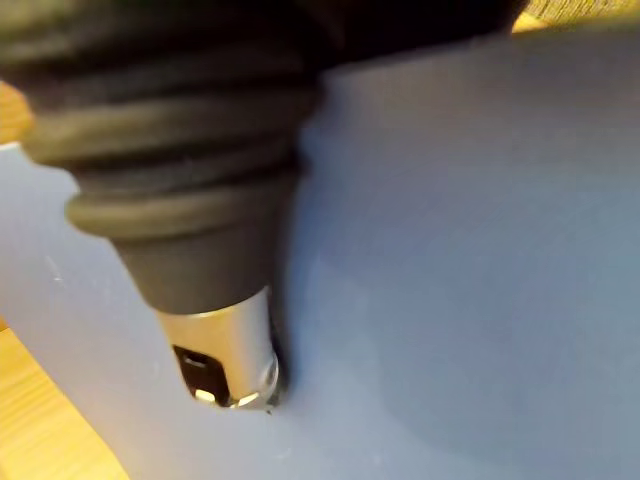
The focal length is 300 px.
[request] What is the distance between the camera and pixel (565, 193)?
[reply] Approx. 6.5 cm
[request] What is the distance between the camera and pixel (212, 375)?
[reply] Approx. 9.2 cm
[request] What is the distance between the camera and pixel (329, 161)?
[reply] Approx. 7.9 cm
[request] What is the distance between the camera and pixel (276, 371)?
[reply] Approx. 10.2 cm
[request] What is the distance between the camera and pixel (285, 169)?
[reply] Approx. 6.8 cm
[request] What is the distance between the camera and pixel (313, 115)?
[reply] Approx. 6.5 cm
